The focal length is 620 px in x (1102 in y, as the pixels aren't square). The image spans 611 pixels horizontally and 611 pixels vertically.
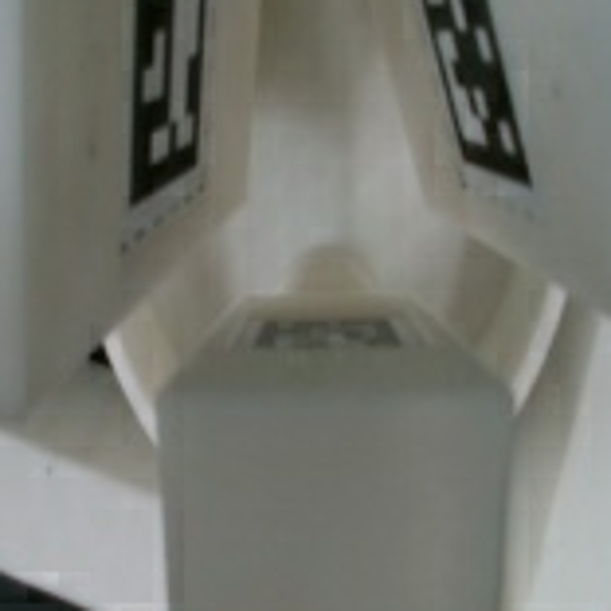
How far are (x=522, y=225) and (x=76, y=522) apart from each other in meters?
0.099

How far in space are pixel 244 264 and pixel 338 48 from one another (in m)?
0.036

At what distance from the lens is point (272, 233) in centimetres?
14.7

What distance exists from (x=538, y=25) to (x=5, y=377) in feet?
0.199

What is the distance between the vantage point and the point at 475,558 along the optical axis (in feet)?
0.219

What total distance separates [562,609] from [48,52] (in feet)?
0.394

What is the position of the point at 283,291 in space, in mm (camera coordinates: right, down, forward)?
(-5, -2, 149)

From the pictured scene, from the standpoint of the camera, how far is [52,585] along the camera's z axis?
0.450 ft

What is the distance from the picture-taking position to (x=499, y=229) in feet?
0.315

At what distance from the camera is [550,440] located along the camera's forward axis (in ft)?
0.435

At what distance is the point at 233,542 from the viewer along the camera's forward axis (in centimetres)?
6.4

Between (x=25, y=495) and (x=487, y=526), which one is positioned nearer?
(x=487, y=526)

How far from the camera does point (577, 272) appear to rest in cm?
7.7

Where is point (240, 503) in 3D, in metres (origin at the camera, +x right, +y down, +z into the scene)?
(-0.007, 0.012, 0.064)

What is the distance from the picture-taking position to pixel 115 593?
13.7cm

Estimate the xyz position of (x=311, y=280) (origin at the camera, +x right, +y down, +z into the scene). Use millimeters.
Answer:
(1, -3, 146)

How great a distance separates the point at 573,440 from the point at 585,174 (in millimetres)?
67

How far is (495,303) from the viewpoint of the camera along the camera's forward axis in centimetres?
14.8

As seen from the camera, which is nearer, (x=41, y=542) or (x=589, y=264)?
(x=589, y=264)

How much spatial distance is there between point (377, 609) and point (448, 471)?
0.011 metres

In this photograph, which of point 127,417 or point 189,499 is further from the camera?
point 127,417
